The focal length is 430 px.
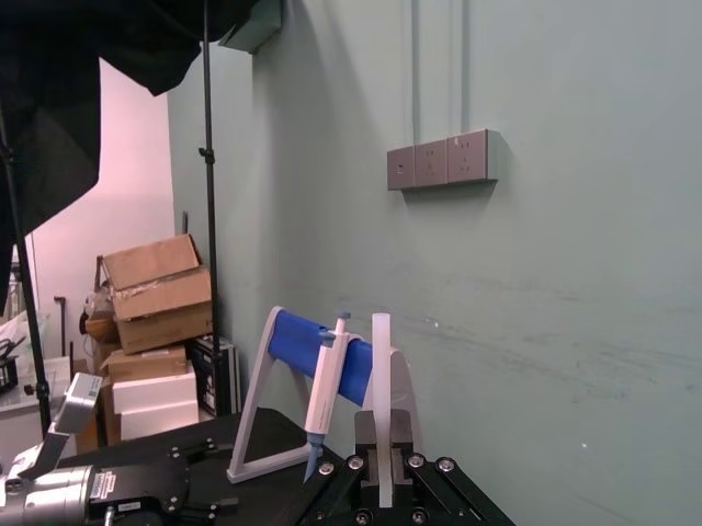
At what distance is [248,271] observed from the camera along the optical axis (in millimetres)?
1665

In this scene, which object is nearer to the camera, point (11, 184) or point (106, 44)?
point (11, 184)

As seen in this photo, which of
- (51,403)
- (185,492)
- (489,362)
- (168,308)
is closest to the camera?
(185,492)

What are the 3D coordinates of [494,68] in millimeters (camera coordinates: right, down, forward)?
(245, -357, 758)

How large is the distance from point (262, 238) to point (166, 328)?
64.4 cm

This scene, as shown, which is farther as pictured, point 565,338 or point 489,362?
point 489,362

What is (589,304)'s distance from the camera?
2.149 ft

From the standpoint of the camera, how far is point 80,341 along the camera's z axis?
2.343 metres

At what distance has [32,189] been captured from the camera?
1.117 metres

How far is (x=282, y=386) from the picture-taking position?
59.99 inches

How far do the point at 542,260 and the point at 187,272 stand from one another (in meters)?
1.519

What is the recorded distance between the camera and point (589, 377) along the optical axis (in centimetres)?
66.2

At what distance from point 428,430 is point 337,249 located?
51.4 centimetres

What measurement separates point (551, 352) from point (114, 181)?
2393 mm

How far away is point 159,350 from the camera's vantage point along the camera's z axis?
1.805 metres

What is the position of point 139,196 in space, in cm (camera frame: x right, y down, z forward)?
(-121.1, -41.3, 241.5)

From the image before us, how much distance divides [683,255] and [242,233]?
1.420 meters

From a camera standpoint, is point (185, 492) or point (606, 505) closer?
point (185, 492)

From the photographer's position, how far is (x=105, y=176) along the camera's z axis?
231.8 centimetres

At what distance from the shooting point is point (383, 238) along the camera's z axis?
1024 mm

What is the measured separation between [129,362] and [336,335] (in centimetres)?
148.6

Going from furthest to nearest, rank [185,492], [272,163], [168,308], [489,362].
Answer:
[168,308] → [272,163] → [489,362] → [185,492]

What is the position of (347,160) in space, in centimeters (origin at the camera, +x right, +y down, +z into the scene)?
(-2.1, -28.2, 111.3)
